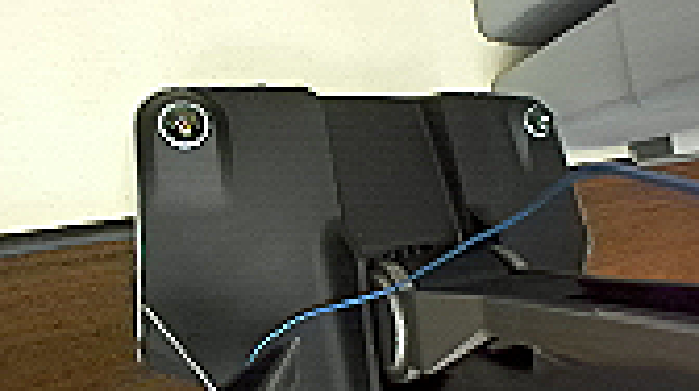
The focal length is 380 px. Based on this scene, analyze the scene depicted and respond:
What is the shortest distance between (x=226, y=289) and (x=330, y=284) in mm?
113

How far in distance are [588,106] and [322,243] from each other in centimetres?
52.1

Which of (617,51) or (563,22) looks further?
(563,22)

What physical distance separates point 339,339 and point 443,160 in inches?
12.00

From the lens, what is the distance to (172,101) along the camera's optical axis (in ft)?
1.388

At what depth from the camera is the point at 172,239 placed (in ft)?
1.318

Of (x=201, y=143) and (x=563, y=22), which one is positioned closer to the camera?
(x=201, y=143)

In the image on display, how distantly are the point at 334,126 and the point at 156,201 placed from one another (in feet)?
0.830

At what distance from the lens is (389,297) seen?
0.372 m

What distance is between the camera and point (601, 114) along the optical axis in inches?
24.47

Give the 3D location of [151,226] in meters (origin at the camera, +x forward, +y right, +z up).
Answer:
(0.398, -0.208, -0.033)

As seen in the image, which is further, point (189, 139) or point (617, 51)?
point (617, 51)

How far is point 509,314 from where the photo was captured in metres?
0.277

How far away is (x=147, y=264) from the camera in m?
0.389

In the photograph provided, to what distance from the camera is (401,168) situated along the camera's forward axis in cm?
55.4

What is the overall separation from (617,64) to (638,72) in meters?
0.033

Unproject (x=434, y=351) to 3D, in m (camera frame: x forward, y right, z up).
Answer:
(0.341, 0.077, -0.141)

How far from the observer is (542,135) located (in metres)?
0.630

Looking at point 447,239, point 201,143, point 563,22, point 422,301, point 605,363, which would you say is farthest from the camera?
point 563,22

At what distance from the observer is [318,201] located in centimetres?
45.7

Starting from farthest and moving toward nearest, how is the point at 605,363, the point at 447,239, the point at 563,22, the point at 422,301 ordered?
1. the point at 563,22
2. the point at 447,239
3. the point at 422,301
4. the point at 605,363

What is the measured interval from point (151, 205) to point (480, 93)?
48.9cm

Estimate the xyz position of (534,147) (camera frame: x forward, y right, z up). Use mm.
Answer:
(618, 303, 78)
